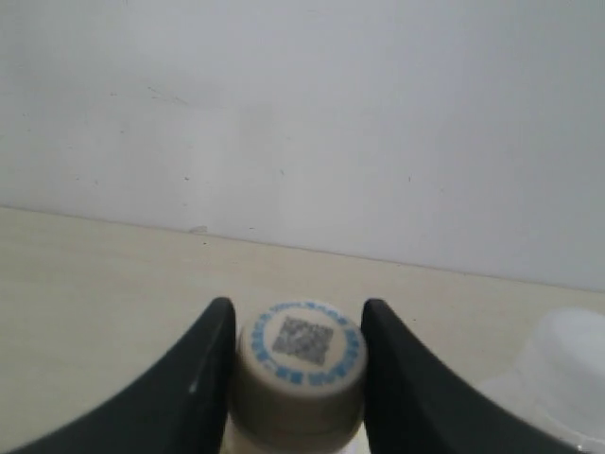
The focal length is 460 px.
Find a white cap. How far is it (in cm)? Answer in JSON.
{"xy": [297, 392], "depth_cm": 9.2}
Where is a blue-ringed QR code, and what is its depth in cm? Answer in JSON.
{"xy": [301, 340], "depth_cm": 10.3}
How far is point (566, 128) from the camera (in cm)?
41.0
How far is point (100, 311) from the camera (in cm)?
39.6
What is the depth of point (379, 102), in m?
0.415
